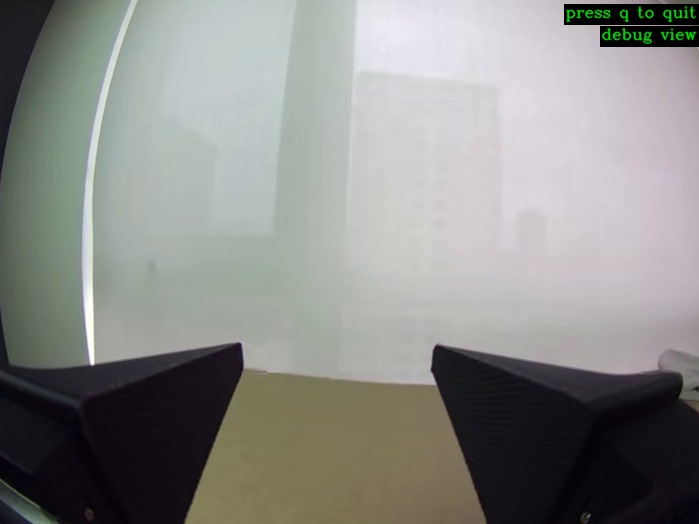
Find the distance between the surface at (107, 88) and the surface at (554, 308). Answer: They're about 109.7 centimetres apart.
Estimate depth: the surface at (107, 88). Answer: Approximately 56.4 centimetres.
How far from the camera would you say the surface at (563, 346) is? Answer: The surface at (563, 346) sits about 56.5 centimetres away.
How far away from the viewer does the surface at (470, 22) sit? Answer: The surface at (470, 22) sits about 53.8 centimetres away.
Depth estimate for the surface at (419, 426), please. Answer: Estimated at 41.9 centimetres.
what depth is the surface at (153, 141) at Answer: The surface at (153, 141) sits about 57.9 centimetres away.
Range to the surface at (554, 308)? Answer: It's roughly 56.5 centimetres from the lens.
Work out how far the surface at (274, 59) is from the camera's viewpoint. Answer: That's 55.4 centimetres.
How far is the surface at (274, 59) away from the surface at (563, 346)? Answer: It's about 80.9 centimetres.
